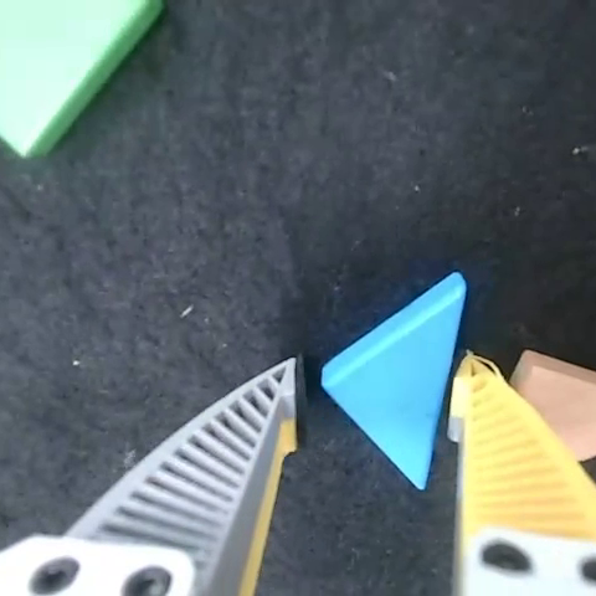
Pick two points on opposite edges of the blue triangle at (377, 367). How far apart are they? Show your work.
True size ≈ 2.4 cm
Edges: (331, 358), (447, 382)
Apparent size = √((447 − 331)² + (382 − 358)²) = 118 px
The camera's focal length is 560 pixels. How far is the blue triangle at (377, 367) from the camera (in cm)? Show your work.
Distance = focal length × true size / apparent size = 560 × 2.4 / 118 = 11.4 cm
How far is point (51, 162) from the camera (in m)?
0.105
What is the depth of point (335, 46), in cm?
9.6
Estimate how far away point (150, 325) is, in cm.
11.7
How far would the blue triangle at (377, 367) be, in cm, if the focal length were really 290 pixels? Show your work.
Distance = focal length × true size / apparent size = 290 × 2.4 / 118 = 5.9 cm
